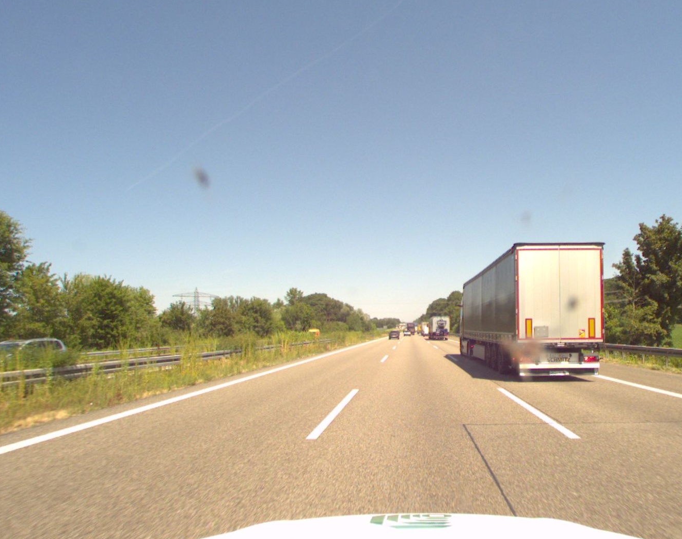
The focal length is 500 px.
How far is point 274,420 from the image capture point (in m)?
8.63

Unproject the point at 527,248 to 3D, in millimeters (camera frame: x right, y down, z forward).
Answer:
(5095, -558, 13105)

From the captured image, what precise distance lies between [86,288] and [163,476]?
52.9 m

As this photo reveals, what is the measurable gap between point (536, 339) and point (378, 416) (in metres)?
5.94

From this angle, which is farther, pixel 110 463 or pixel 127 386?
pixel 127 386

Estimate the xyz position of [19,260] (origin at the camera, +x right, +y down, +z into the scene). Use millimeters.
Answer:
(-24338, -325, 42557)

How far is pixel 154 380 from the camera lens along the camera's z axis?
14543 millimetres

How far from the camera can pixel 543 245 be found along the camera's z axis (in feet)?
42.5

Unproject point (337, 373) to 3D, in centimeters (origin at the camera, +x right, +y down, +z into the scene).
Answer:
(-3, 389, 1863)

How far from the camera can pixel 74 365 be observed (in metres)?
12.5

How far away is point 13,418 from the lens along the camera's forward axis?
9259 millimetres

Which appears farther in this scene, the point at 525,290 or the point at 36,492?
the point at 525,290

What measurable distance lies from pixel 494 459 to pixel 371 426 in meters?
2.70

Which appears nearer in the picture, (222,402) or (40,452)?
(40,452)

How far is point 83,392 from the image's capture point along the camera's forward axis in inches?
460

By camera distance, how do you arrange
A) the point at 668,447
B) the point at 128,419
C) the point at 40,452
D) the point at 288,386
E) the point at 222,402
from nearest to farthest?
the point at 668,447 → the point at 40,452 → the point at 128,419 → the point at 222,402 → the point at 288,386

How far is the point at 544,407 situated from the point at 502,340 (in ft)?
23.0

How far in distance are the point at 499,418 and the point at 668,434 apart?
2.63m

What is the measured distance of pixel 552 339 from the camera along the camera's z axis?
12628 millimetres

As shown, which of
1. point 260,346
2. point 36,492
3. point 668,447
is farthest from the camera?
point 260,346

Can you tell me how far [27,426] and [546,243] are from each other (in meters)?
12.1

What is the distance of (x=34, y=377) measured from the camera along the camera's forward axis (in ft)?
37.3

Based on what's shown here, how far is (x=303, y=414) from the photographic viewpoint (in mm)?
9308
